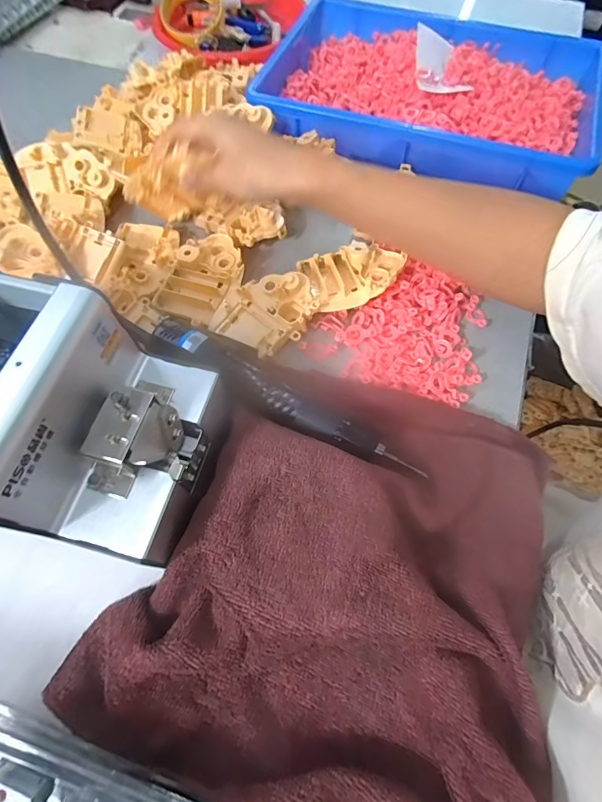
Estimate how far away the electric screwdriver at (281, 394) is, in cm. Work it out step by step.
Edge pixels: (159, 322), (423, 477)
True size across the line of sight ≈ 23.9 cm
Size in the image = √((423 - 159)² + (477 - 322)²) = 306 px
Focal length ≈ 400 px
Depth = focal length × true size / size in the image = 400 × 23.9 / 306 = 31.2 cm
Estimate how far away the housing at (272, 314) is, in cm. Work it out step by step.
Edge pixels: (218, 333), (304, 274)
True size across the line of sight ≈ 9.3 cm
Size in the image = √((304 - 218)² + (333 - 274)²) = 104 px
Depth = focal length × true size / size in the image = 400 × 9.3 / 104 = 35.8 cm
